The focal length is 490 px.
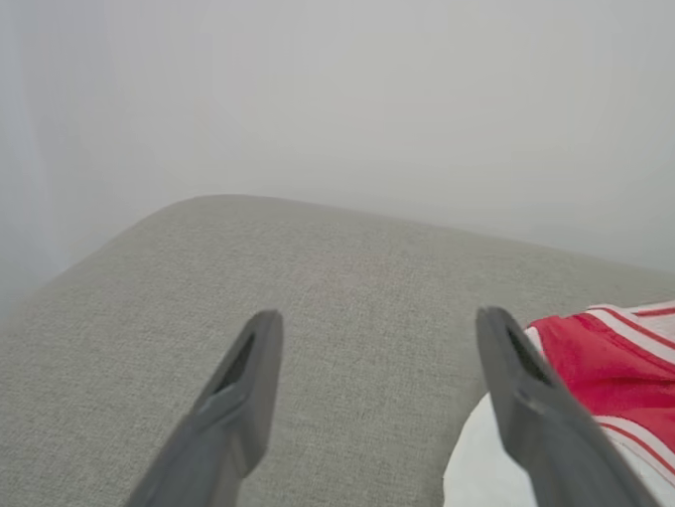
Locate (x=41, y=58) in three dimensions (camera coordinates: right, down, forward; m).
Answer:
(-0.410, -0.271, 0.704)

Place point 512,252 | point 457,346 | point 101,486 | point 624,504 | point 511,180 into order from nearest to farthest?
1. point 624,504
2. point 101,486
3. point 457,346
4. point 512,252
5. point 511,180

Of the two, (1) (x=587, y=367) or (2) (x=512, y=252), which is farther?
(2) (x=512, y=252)

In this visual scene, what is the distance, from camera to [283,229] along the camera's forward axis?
46.4cm

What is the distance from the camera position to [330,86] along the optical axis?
616mm

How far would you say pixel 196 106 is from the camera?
679 mm

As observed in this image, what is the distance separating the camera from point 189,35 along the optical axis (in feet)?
2.077

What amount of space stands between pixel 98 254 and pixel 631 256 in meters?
0.623

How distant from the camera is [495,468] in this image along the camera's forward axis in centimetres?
21.8

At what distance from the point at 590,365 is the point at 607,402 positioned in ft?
0.072

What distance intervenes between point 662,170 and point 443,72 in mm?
296

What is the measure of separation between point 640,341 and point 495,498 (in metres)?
0.125

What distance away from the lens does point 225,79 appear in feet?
2.127

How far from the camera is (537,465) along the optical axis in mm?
70

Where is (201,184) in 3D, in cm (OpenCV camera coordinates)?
(-19.9, -10.1, 73.8)

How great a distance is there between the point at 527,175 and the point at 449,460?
1.490 feet

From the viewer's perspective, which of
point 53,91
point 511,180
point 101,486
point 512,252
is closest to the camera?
point 101,486

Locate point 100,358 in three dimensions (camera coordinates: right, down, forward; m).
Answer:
(-0.141, 0.063, 0.305)

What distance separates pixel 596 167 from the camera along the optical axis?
0.581m

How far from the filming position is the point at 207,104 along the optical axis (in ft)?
2.206

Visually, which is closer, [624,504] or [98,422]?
[624,504]

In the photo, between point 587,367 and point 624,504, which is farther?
point 587,367

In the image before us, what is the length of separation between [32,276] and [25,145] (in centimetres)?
22.6
